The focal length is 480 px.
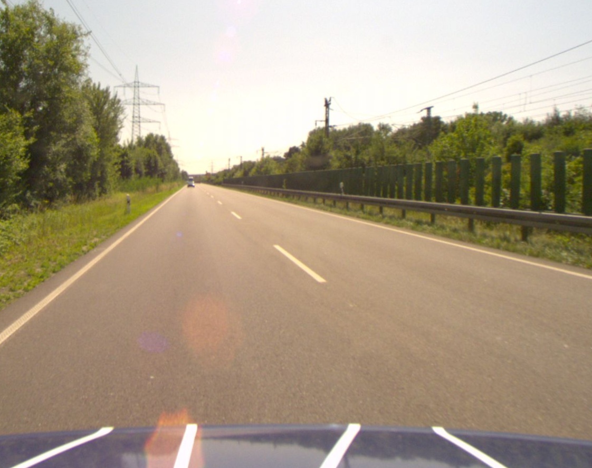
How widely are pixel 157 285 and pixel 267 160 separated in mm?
62121

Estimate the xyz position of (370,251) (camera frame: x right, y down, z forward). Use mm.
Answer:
(1461, 359, 11099)

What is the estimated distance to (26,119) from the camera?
1934 cm

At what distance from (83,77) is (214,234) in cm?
1662

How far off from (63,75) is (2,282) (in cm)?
2097

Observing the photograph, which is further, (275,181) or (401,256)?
(275,181)

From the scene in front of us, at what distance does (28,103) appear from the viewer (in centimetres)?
2079

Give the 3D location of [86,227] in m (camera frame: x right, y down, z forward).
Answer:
(-7.10, -0.18, 15.20)

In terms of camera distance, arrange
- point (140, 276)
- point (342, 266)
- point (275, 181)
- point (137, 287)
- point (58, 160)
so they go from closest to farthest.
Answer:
point (137, 287), point (140, 276), point (342, 266), point (58, 160), point (275, 181)

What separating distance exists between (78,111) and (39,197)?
7550 mm

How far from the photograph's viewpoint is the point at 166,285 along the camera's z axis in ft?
24.8

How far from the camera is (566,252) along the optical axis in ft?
35.4

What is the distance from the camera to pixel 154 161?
7520 centimetres

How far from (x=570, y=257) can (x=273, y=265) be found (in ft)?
18.1

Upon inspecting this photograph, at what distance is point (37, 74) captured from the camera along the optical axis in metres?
19.8

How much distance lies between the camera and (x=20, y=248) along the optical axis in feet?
34.9

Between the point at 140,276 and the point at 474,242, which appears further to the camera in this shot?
the point at 474,242

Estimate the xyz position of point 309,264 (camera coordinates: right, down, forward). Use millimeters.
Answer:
(162, 563, 9451)

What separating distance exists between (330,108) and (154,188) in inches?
947

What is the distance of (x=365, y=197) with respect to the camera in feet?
69.0

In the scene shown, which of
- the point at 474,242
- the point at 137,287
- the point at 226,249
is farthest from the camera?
the point at 474,242

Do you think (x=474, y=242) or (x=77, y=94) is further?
(x=77, y=94)

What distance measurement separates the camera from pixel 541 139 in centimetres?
5813
